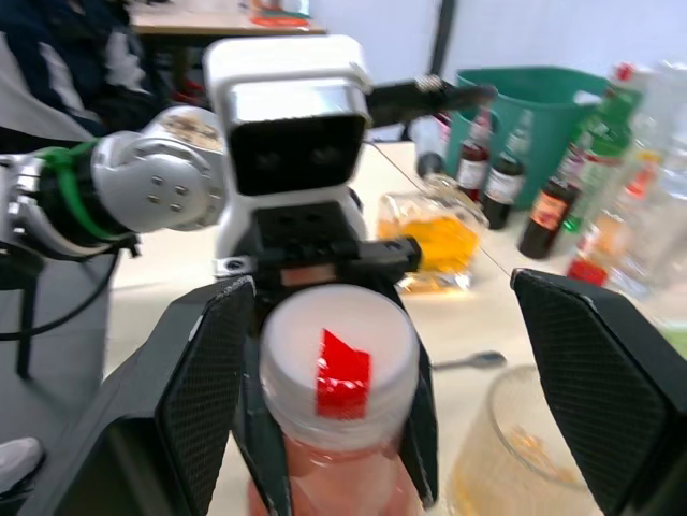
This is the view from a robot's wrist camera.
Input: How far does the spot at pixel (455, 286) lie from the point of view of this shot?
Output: 17.0 inches.
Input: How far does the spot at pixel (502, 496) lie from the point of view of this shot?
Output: 8.0 inches.
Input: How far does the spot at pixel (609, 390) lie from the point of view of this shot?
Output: 2.7 inches.
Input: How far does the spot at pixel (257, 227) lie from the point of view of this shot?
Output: 6.4 inches.
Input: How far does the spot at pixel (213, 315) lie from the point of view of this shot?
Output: 3.0 inches.
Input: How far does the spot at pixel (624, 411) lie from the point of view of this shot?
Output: 2.6 inches.
